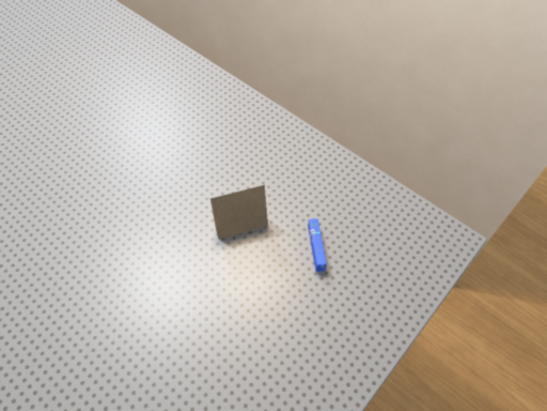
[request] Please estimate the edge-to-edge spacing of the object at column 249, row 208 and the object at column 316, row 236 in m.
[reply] 0.061 m.
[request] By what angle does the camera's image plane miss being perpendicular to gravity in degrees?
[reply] 33°.
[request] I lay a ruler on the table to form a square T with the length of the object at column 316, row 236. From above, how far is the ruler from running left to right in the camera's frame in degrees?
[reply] 7°.
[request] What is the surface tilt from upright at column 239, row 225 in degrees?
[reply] 12°.
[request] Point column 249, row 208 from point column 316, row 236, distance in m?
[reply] 0.109 m.
